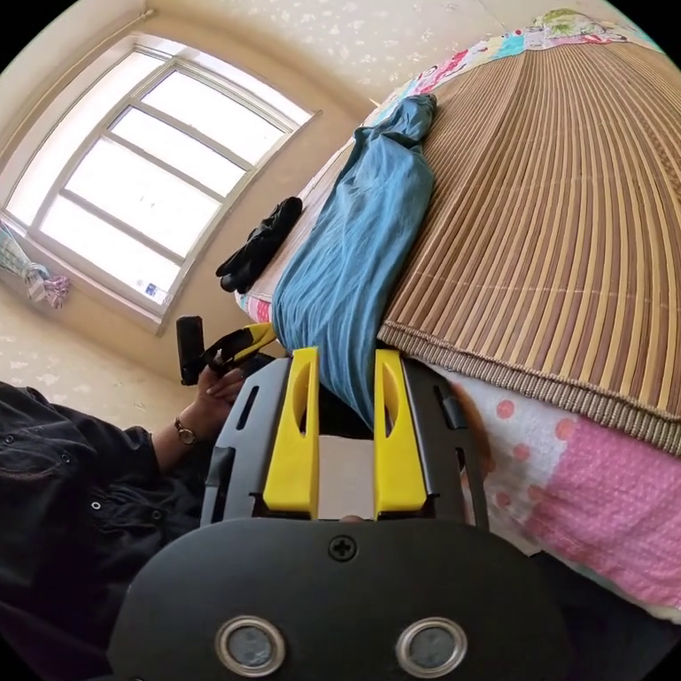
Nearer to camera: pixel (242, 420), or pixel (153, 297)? pixel (242, 420)
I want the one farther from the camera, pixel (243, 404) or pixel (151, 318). pixel (151, 318)
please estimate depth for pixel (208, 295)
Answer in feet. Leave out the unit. 4.7
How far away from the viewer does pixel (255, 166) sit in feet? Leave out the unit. 4.7
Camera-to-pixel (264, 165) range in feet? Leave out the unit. 4.5
